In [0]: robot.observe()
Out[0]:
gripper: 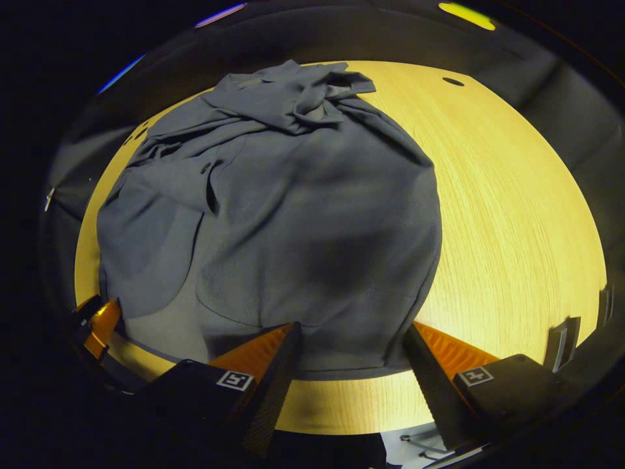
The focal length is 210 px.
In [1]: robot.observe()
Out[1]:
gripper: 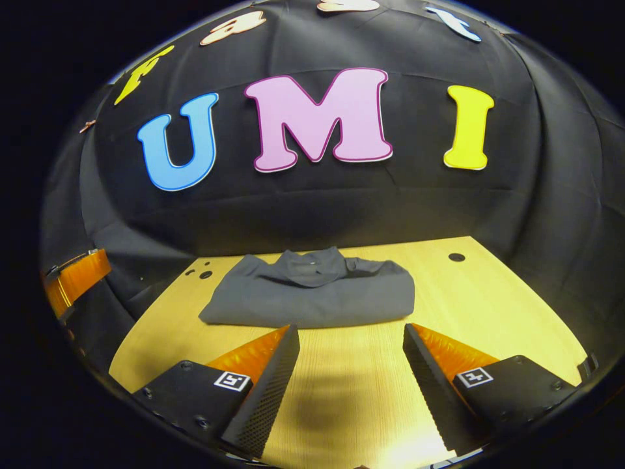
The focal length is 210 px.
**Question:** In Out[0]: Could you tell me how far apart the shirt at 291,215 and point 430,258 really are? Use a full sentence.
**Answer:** Going straight from the shirt at 291,215 to point 430,258 covers 114 millimeters.

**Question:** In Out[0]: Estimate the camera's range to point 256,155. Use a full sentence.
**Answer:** From the lens, point 256,155 is about 207 millimeters away.

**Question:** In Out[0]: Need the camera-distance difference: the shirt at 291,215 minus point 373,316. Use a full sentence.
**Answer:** Along the depth axis, the shirt at 291,215 lies beyond point 373,316 by 40 millimeters.

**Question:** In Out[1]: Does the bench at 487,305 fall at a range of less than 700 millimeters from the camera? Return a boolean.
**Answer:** true

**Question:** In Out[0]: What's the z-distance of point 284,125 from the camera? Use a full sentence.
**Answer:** The camera is separated from point 284,125 by 208 millimeters.

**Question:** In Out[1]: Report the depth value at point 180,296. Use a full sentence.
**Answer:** Seen from the camera, point 180,296 lies at a depth of 559 millimeters.

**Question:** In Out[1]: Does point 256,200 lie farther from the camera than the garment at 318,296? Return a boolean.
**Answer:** true

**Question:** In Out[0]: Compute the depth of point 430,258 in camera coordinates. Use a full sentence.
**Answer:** Point 430,258 is at a depth of 132 millimeters.

